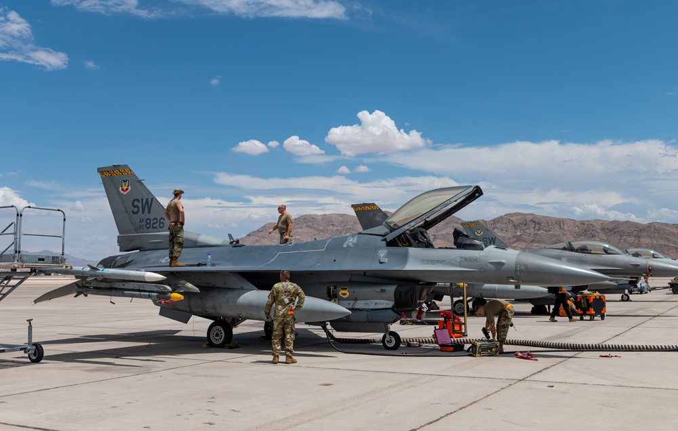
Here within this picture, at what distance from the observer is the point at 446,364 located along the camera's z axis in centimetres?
909

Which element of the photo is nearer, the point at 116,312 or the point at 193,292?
the point at 193,292

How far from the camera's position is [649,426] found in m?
5.25

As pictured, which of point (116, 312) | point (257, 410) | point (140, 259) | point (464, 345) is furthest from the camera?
point (116, 312)

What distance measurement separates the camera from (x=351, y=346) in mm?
11648

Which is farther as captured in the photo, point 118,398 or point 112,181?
point 112,181

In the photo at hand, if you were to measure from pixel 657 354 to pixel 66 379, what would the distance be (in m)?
9.43

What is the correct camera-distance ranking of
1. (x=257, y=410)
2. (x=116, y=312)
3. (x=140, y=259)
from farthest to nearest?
1. (x=116, y=312)
2. (x=140, y=259)
3. (x=257, y=410)

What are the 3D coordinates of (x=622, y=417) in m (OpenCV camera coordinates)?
(2.71, 1.93, 5.62)

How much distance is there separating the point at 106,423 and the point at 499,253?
24.5 ft

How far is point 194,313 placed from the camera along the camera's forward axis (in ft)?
38.2

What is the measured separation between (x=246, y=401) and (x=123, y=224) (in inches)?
344

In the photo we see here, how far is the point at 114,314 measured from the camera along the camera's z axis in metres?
21.4

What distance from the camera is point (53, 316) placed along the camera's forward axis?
20.4m

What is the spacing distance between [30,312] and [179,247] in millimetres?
13397

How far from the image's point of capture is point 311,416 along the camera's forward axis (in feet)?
18.9

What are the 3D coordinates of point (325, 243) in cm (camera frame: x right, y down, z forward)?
(-27, 57, 1191)

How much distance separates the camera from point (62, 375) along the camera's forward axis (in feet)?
27.8

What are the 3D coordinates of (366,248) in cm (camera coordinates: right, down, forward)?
(53, 63, 1130)

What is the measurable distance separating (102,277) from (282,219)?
15.5ft

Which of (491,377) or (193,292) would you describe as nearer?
(491,377)

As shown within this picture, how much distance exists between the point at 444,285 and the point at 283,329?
8.40m

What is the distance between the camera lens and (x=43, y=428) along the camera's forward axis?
536 cm
